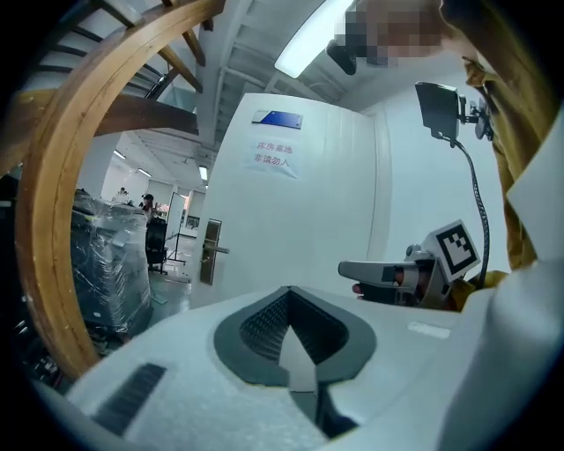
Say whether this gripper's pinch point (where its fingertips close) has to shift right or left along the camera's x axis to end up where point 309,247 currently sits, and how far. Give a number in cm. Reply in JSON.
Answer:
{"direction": "right", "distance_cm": 11.3}

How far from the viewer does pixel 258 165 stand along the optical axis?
2.073 feet

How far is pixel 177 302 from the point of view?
4.280 ft

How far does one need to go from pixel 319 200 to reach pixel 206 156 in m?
2.791

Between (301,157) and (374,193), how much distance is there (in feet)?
1.444

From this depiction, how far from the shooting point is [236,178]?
0.629 m

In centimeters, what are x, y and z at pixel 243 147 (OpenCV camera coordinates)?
(-21.5, -40.8, 63.5)

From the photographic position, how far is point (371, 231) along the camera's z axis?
622mm

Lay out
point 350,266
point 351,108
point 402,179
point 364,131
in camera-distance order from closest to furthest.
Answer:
1. point 350,266
2. point 402,179
3. point 364,131
4. point 351,108

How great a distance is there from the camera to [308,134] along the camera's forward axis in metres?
0.641

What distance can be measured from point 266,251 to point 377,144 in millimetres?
896

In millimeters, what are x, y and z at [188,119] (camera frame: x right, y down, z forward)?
(-1243, -1359, 1228)

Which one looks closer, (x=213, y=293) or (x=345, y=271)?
(x=345, y=271)

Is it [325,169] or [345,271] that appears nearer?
[345,271]

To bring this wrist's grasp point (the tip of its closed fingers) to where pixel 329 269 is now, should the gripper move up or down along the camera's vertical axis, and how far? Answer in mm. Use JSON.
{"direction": "down", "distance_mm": 171}

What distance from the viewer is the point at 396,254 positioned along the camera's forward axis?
493 mm

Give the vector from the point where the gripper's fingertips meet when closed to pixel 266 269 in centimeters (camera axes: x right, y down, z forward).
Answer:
(-9.2, 16.2, 50.0)

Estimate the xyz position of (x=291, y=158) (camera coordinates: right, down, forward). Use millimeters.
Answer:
(36, -336, 634)

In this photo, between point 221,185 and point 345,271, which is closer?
point 345,271

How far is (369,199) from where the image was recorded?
2.070 ft

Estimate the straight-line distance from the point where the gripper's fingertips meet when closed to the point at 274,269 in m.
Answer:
0.528

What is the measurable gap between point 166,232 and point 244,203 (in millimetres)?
2375

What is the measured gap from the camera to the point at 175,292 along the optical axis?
59.65 inches

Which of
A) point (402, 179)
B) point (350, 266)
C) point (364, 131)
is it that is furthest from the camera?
point (364, 131)

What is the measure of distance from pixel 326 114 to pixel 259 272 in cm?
97.0

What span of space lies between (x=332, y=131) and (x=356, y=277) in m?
0.782

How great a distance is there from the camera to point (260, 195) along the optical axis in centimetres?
62.6
